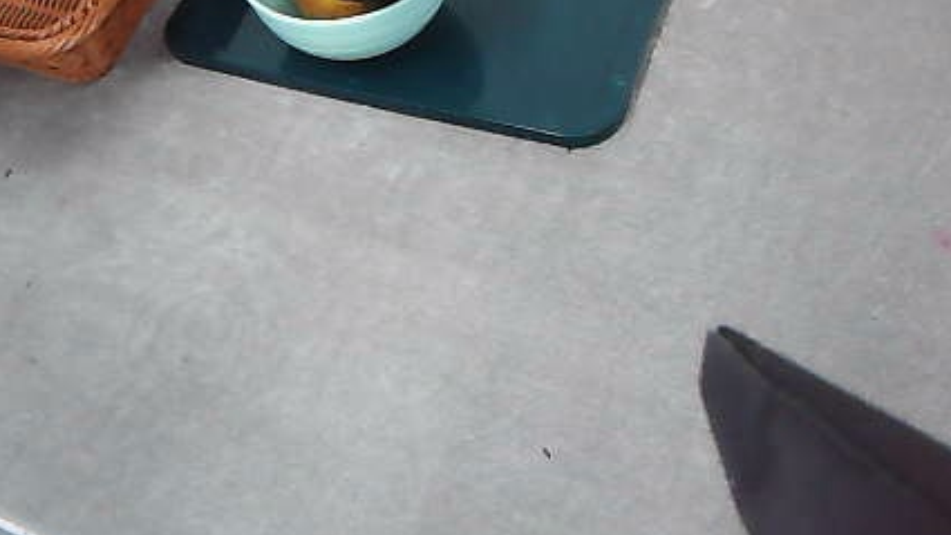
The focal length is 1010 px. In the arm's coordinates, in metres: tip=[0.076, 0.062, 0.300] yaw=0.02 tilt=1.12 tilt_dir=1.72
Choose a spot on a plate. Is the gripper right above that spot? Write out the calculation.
Plate: at (560, 34)
Spot straight below the gripper: below the picture
Offset right in the picture ~ 0.051 m
Offset up in the picture ~ 0.328 m
Picture right, in the arm's axes = (cos(yaw), sin(yaw)) = (cos(0.02), sin(0.02)) = (1.000, 0.020)
Picture up, in the arm's axes = (-sin(yaw), cos(yaw)) = (-0.020, 1.000)
Move = offset right * picture right + offset up * picture up = 0.051 * (1.000, 0.020) + 0.328 * (-0.020, 1.000) = (0.044, 0.329) m
New position = tip + move = (0.076, 0.062) + (0.044, 0.329) = (0.120, 0.391) m
Distance to move = sqrt(0.044**2 + 0.329**2) = 0.332 m
Lined up (within 0.02 m)? 0.332 >= 0.02, so no
